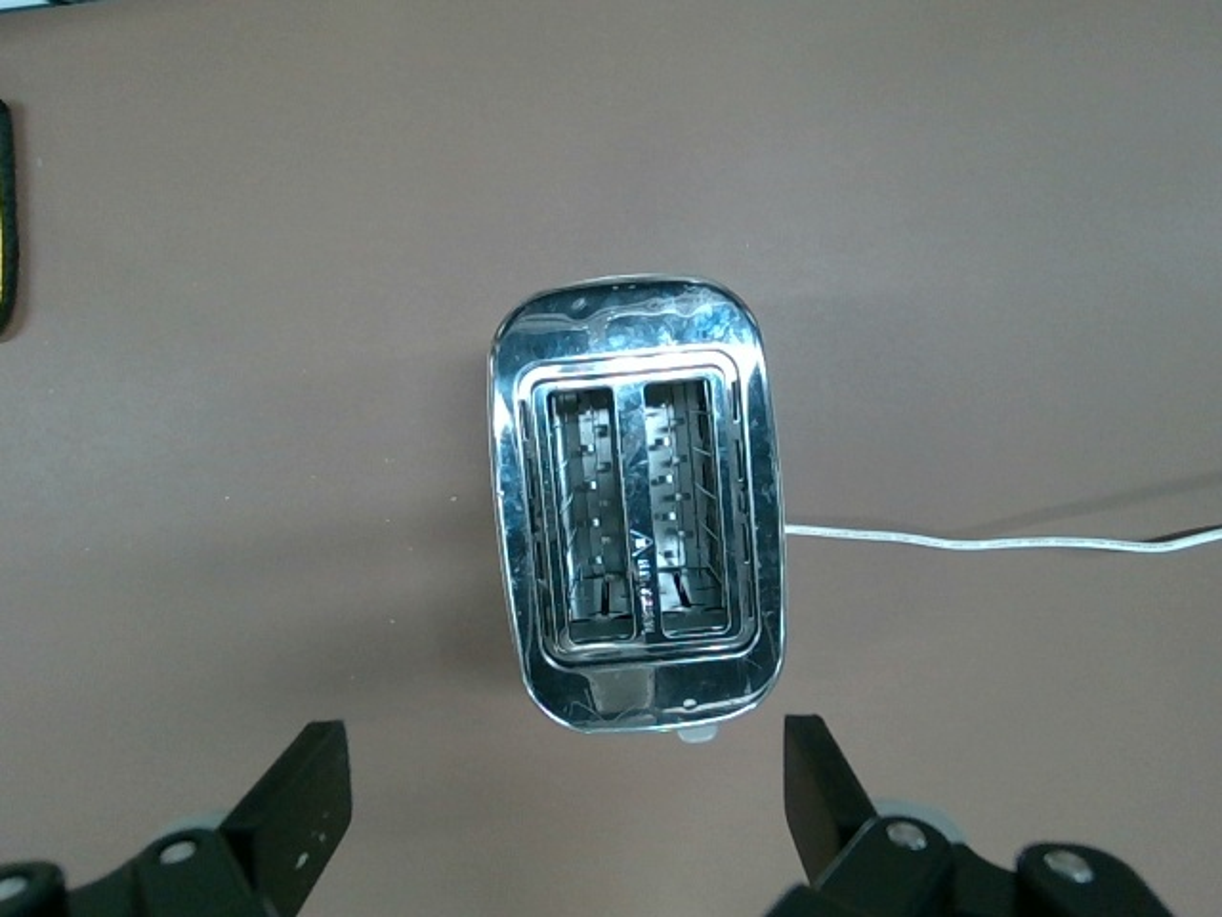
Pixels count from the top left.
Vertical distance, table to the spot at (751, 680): 18 centimeters.
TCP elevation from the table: 41 centimeters.
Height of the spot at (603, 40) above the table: 0 centimeters.
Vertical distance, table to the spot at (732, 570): 17 centimeters.
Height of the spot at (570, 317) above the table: 18 centimeters.
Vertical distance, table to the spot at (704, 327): 18 centimeters.
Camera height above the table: 57 centimeters.
